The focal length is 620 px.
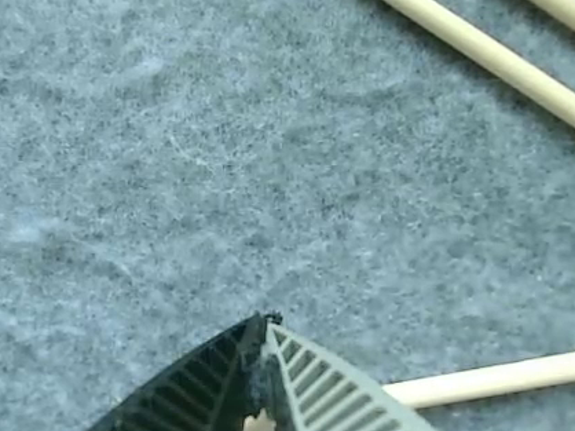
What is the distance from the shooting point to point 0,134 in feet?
0.472

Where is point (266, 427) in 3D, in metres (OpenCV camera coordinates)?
(-0.004, 0.044, 0.127)

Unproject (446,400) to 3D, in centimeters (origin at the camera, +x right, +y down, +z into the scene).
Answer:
(3.2, 3.7, 12.4)

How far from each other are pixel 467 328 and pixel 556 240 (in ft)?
0.085

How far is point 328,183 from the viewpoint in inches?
5.31

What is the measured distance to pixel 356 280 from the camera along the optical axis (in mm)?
132

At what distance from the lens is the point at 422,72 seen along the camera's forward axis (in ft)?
0.447

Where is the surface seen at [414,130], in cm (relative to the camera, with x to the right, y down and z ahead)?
(2.7, -1.8, 13.5)

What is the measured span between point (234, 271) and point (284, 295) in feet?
0.039

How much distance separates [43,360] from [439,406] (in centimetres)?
8.6

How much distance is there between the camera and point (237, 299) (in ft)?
0.438

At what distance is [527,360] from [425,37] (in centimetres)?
7.1

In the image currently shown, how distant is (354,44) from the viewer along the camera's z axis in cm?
13.9

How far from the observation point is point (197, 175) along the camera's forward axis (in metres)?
0.138

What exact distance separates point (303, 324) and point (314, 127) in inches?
1.69

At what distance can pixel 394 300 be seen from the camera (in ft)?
0.428

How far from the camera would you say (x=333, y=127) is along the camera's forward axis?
0.137 m

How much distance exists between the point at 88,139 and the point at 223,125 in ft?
0.102
